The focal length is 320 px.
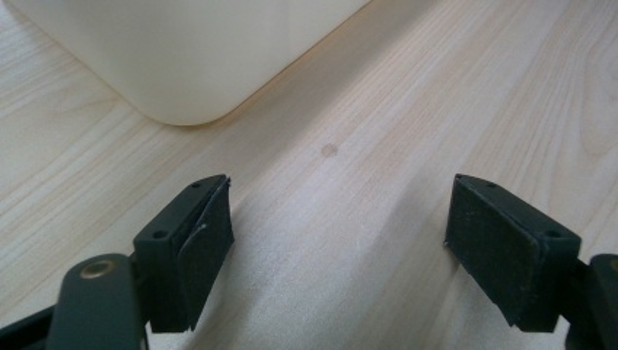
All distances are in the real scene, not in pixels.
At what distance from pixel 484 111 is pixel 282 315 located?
0.113 m

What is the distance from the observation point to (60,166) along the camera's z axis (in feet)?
0.382

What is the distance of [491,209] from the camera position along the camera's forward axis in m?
0.070

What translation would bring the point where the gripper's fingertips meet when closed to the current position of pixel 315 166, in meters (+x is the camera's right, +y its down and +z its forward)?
(-0.007, -0.011, 0.005)

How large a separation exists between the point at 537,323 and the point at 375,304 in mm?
43

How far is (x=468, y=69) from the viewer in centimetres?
14.4

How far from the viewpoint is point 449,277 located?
0.100 m

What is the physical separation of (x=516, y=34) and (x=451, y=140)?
0.263ft

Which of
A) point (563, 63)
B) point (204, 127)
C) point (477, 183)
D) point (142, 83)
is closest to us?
point (477, 183)

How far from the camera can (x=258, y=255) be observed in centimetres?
10.2

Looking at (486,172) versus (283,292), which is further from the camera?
(486,172)

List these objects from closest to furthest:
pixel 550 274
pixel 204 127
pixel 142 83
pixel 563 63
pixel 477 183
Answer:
pixel 550 274
pixel 477 183
pixel 142 83
pixel 204 127
pixel 563 63

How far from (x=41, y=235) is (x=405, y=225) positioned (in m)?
0.122

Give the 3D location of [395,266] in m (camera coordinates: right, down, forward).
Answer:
(0.028, 0.029, 0.101)

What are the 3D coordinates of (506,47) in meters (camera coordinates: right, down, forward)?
(0.095, -0.062, 0.152)

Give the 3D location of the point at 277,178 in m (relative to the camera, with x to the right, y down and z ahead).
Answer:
(-0.012, 0.001, 0.116)

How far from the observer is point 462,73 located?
0.468ft

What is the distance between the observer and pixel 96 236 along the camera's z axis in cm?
10.4

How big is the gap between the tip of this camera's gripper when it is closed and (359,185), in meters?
0.009

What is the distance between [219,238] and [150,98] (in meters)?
0.060

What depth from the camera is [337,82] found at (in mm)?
139

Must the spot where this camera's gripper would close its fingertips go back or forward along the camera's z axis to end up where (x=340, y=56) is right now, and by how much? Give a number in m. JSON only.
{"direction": "forward", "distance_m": 0.033}

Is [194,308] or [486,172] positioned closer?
[194,308]

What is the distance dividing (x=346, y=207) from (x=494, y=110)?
7.9cm

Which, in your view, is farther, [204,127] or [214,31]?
[204,127]

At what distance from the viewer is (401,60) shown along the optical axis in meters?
0.146

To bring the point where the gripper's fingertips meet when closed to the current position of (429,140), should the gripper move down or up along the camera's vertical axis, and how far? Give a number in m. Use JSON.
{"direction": "up", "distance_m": 0.021}
